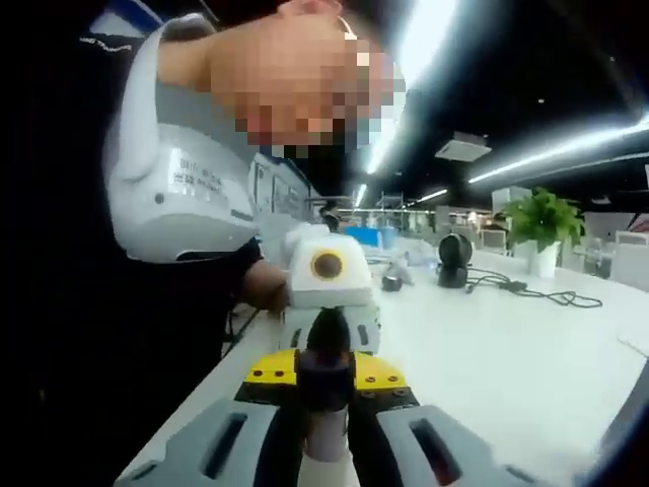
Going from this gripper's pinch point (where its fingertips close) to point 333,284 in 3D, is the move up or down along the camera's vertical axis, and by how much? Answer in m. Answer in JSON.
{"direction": "up", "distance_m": 0.026}

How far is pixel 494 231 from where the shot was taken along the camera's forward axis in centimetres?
260.1

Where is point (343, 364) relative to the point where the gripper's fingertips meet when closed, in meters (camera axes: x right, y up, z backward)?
(-0.007, -0.001, 0.033)

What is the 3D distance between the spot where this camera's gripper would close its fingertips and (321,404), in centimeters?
4.8

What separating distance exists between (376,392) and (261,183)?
10.709 ft

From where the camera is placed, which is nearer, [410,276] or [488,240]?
[410,276]

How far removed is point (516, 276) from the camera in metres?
0.546

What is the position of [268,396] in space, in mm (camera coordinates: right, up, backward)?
(-25, -54, -64)

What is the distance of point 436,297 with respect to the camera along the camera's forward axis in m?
0.430

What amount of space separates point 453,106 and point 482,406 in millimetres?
3321

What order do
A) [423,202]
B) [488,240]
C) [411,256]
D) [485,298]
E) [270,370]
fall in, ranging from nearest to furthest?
1. [270,370]
2. [485,298]
3. [411,256]
4. [488,240]
5. [423,202]

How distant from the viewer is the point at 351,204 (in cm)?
561.5

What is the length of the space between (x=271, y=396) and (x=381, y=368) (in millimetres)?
49

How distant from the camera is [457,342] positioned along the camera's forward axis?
0.239 meters

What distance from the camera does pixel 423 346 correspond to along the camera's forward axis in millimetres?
242

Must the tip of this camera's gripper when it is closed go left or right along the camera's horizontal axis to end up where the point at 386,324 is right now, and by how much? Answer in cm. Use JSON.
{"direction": "right", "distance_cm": 7.1}

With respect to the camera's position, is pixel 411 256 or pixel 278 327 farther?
pixel 411 256

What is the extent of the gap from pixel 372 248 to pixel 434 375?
4.043 feet

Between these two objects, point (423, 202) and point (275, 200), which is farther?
point (423, 202)

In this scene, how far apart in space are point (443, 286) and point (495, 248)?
299.3 centimetres

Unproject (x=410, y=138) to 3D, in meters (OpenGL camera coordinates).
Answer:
(1.365, 2.025, -3.346)

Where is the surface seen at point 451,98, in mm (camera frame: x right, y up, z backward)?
(1550, 2007, -2003)

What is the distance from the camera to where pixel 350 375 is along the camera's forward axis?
0.294ft

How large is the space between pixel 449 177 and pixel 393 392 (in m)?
5.596

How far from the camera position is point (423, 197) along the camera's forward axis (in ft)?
16.428

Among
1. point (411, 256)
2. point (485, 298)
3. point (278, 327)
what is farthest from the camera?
point (411, 256)

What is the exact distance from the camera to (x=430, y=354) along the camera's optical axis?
8.70 inches
